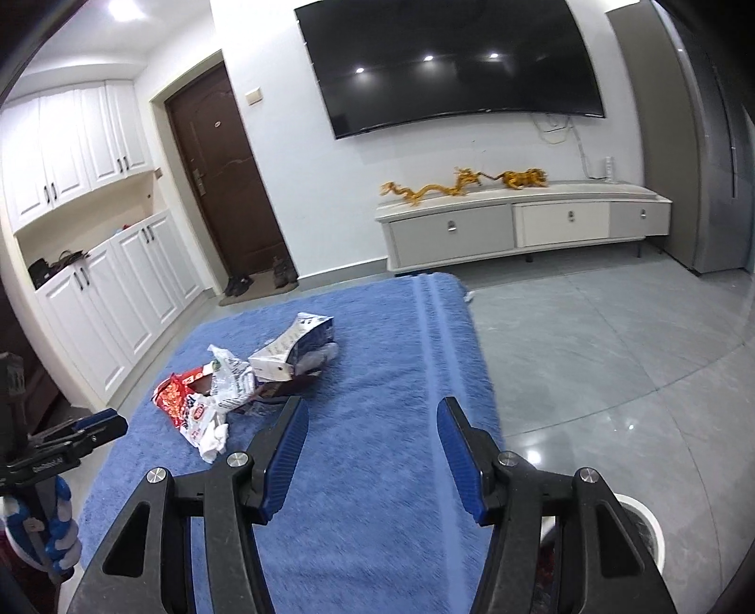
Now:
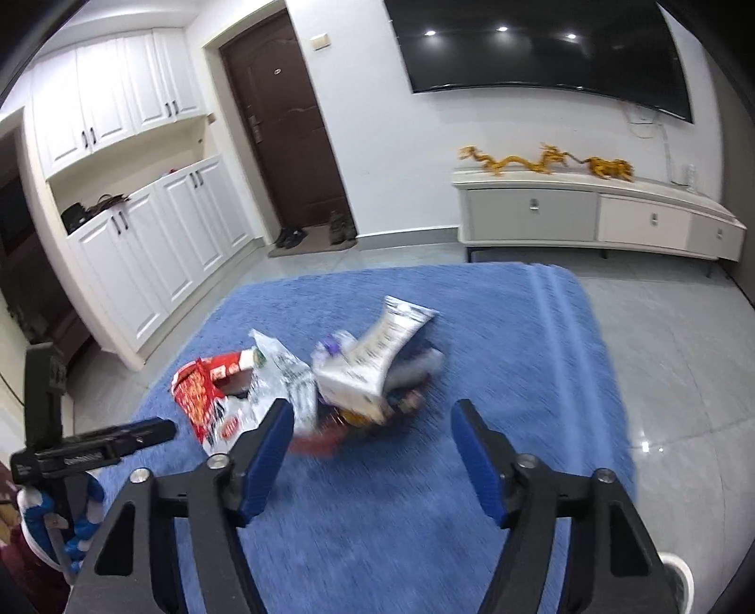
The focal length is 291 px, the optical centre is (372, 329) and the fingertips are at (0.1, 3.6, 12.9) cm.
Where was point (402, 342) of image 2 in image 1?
[304, 336]
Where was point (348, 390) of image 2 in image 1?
[269, 365]
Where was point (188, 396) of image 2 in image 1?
[167, 400]
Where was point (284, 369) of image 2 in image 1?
[233, 368]
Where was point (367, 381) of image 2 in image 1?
[281, 359]
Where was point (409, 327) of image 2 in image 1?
[312, 328]
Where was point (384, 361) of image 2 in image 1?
[292, 347]
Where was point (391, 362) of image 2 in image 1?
[297, 348]
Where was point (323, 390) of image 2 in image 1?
[257, 372]
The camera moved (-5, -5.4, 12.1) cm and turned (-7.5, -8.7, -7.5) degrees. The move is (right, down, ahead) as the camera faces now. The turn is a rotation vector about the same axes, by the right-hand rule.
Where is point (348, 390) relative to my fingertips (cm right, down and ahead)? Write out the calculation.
In image 1: (269, 365)
Lens distortion: small
With the camera's turn undone = (269, 365) rotated by (7.5, 8.7, 7.5) degrees = (316, 316)
Disparity in y = 316 - 390 = -74 px
Pixels from centre = 316 - 329 = -13 px
Depth = (focal length · move down - pixels from centre · move ahead) / disparity = (291 · (-5.4) - (-13) · 12.1) / (-74) = (-1571.4 - (-157.3)) / (-74) = -1414.1 / (-74) = 19.1 cm
Right of the camera = (x - centre x) · depth / focal length = (348 - 372) · 19.1 / 291 = -1.6 cm
Down from the camera = (y - centre y) · depth / focal length = (390 - 329) · 19.1 / 291 = 4.0 cm
Offset = (right, down, depth) - fingertips = (-1.6, 4.0, 19.1) - (0.1, 3.6, 12.9) = (-1.7, 0.4, 6.2) cm
Between the fingers? no
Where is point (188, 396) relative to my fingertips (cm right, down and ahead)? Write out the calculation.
In image 1: (167, 400)
Lens distortion: large, but it mostly cancels out here
With the camera's turn undone = (167, 400) rotated by (7.5, 8.7, 7.5) degrees = (226, 335)
Disparity in y = 335 - 396 = -61 px
Pixels from centre = 335 - 329 = 6 px
Depth = (focal length · move down - pixels from centre · move ahead) / disparity = (291 · (-5.4) - 6 · 12.1) / (-61) = (-1571.4 - 72.6) / (-61) = -1644 / (-61) = 27.0 cm
Right of the camera ≈ -20.4 cm
Down from the camera ≈ 7.4 cm
Offset = (right, down, depth) - fingertips = (-20.4, 7.4, 27.0) - (0.1, 3.6, 12.9) = (-20.5, 3.8, 14.1) cm
Between the fingers? no
